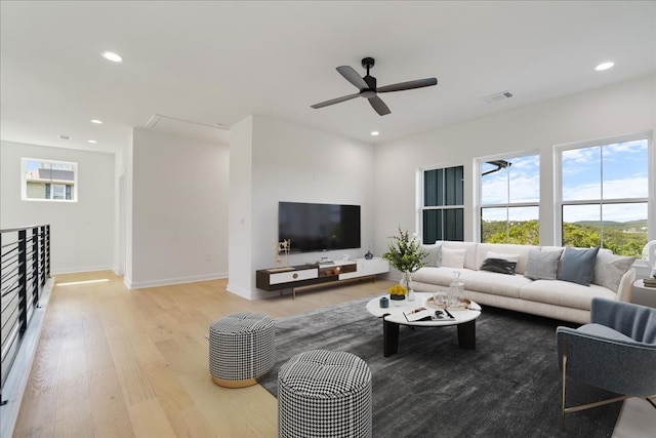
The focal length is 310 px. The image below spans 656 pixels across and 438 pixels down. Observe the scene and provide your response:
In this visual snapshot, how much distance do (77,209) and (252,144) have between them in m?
5.35

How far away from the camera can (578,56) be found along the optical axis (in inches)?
128

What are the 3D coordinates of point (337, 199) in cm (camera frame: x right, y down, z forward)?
(19, -39, 616)

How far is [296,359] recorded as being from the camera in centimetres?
190

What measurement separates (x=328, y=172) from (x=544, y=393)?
4.63 metres

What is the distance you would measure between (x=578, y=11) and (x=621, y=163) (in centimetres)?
252

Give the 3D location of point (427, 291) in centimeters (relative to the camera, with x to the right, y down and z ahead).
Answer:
(153, 112, 477)

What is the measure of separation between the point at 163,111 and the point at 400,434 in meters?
5.10

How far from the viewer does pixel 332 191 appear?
6082 millimetres

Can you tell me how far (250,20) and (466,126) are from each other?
4.13 m

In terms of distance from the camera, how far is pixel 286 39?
9.51 ft

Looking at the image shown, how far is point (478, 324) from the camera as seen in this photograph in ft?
12.0

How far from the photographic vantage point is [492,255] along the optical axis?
461 cm

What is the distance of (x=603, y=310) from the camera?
2445 millimetres

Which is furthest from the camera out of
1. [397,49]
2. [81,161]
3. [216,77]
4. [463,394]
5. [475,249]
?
[81,161]

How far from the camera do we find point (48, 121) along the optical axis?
208 inches

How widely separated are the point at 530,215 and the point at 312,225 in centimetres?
353

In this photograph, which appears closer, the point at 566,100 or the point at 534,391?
the point at 534,391

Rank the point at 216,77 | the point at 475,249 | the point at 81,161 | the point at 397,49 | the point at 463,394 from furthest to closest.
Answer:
the point at 81,161, the point at 475,249, the point at 216,77, the point at 397,49, the point at 463,394

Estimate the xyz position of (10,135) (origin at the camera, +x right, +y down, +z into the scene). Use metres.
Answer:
(-6.30, -1.65, 6.17)

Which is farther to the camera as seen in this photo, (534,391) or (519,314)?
(519,314)

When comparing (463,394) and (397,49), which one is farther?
(397,49)

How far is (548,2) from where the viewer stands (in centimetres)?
243
